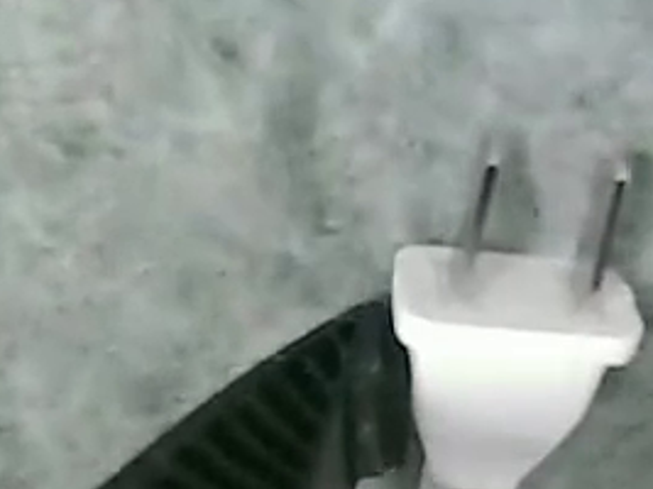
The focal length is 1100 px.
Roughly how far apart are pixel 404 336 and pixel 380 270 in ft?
0.033

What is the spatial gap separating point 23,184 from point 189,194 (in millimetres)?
17

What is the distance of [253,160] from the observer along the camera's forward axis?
11.3cm

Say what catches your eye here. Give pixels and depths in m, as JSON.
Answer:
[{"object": "plug", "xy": [500, 402], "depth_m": 0.112}]

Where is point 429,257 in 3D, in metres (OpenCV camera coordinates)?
(0.011, 0.001, 0.114)

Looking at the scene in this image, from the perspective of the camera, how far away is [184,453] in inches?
4.03

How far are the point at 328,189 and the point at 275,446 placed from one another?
26 mm

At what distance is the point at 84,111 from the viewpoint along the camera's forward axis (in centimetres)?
11.3

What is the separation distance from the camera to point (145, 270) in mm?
121

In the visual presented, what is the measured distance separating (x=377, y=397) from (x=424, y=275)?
0.013 m

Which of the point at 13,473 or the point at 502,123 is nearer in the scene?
the point at 502,123

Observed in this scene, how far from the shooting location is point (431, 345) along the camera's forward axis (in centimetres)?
10.9

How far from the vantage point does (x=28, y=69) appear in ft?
0.367

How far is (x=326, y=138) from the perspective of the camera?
4.35 inches

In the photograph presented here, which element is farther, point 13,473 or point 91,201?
point 13,473

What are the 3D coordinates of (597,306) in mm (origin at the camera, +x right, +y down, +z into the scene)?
(27, 6, 110)

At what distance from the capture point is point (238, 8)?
10.5 centimetres
